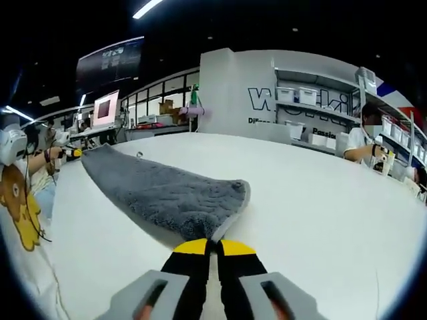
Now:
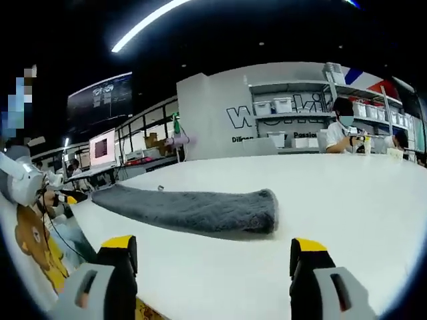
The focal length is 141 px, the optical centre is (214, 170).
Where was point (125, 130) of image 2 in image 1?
[143, 94]
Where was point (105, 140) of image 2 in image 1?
[108, 101]
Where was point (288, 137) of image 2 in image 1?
[306, 131]
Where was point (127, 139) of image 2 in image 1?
[144, 103]
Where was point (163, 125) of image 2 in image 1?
[181, 94]
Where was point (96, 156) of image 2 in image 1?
[98, 116]
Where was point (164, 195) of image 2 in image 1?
[137, 163]
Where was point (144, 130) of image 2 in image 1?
[162, 96]
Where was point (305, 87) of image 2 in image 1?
[335, 85]
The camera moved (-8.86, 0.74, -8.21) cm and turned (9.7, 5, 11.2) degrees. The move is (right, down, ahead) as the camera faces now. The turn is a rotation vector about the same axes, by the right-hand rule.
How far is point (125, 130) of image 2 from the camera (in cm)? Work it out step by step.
Same point in image 1: (143, 94)
Lens distortion: too large to triangulate
Depth ≈ 451.9 cm
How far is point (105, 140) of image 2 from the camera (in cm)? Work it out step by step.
Same point in image 1: (108, 101)
Lens distortion: too large to triangulate
Depth ≈ 73.4 cm
